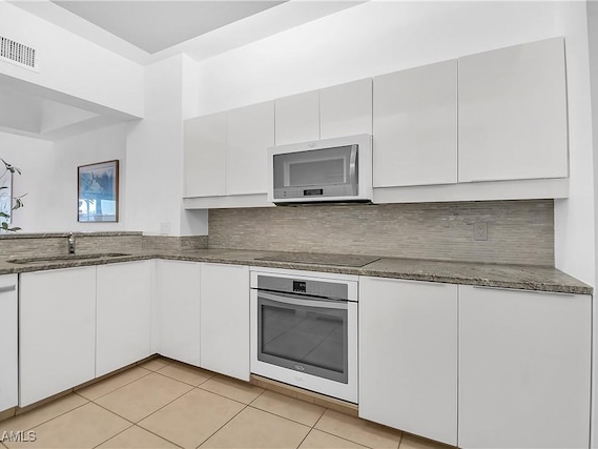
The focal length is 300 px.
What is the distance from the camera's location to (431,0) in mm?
2037

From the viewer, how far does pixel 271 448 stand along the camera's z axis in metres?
1.51

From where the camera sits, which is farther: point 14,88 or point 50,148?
point 50,148

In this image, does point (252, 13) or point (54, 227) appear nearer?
point (252, 13)

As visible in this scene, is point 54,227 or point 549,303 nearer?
point 549,303

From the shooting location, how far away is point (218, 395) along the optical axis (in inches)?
78.0

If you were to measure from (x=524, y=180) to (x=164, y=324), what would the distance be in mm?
2637

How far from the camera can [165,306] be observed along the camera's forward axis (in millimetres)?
2410

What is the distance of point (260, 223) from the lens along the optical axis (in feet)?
9.04

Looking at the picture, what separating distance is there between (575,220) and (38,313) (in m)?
2.89

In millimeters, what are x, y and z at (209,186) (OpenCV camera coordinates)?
(-777, -329, 2610)

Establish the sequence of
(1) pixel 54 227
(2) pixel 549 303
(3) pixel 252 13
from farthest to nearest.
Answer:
(1) pixel 54 227 → (3) pixel 252 13 → (2) pixel 549 303

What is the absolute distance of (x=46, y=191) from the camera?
4658 millimetres

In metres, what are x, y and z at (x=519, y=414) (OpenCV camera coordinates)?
(0.97, 0.83, 1.31)

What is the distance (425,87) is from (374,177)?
0.59 metres

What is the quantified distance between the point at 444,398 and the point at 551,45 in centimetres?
183

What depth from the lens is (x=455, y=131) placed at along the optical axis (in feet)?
5.59

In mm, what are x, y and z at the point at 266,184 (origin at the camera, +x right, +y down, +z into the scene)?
(-253, -309, 2323)

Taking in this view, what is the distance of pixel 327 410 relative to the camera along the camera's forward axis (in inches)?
71.8

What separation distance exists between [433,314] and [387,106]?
4.13 feet

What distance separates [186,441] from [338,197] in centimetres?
159

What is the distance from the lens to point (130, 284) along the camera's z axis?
7.49 ft

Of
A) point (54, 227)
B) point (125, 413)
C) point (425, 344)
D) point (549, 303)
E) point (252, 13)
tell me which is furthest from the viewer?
point (54, 227)
